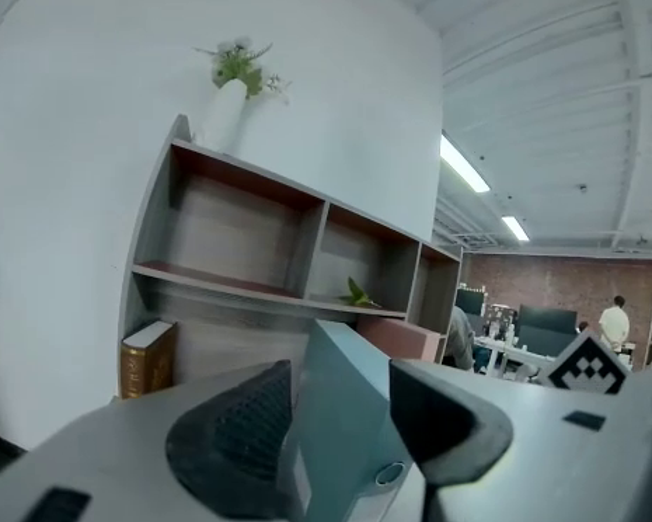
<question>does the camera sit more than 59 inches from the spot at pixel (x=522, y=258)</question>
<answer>yes</answer>
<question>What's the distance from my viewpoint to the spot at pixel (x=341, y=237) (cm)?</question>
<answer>around 59.0 centimeters</answer>
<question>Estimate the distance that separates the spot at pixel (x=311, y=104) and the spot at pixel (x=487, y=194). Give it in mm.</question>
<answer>around 3293 millimeters</answer>
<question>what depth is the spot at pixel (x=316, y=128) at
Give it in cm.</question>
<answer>around 54.3 centimeters</answer>
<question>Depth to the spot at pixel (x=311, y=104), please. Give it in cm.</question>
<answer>around 53.1 centimeters</answer>
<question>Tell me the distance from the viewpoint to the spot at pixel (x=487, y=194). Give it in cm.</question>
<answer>around 262.4 centimeters</answer>
